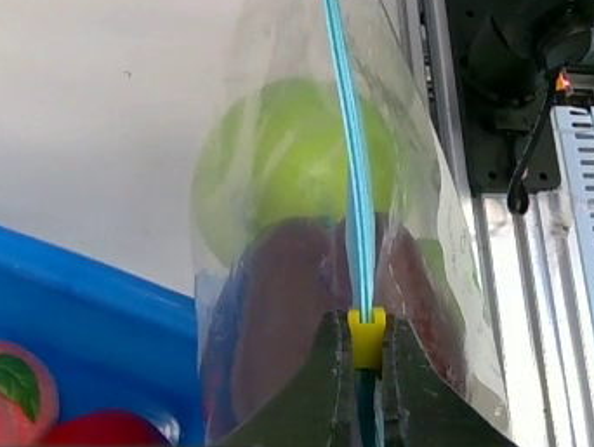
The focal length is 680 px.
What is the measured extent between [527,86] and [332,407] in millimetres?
441

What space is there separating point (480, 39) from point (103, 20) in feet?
0.89

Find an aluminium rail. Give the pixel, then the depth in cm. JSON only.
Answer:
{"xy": [591, 260], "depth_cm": 47.6}

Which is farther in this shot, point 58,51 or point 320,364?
point 58,51

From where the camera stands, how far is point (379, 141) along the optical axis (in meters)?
0.17

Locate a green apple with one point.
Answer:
(270,162)

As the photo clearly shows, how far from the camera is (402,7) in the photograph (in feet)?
1.79

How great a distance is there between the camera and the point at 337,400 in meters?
0.10

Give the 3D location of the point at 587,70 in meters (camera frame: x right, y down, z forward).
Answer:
(0.237, -0.126, 0.532)

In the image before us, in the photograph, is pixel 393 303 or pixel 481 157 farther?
pixel 481 157

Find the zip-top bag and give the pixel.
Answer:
[263, 51]

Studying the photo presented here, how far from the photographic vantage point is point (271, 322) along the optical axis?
0.538ft

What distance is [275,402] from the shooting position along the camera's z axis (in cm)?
9.5

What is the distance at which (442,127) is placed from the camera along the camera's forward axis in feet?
1.68

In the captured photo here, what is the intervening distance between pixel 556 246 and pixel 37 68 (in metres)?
0.39

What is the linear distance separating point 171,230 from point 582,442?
12.14 inches

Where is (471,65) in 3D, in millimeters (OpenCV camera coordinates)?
(131, -118, 498)

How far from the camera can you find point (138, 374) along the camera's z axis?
0.40 metres

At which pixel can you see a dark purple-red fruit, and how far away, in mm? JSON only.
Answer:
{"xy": [280, 312], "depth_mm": 164}

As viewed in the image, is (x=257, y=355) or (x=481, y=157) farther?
(x=481, y=157)

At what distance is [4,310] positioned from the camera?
37.7 centimetres
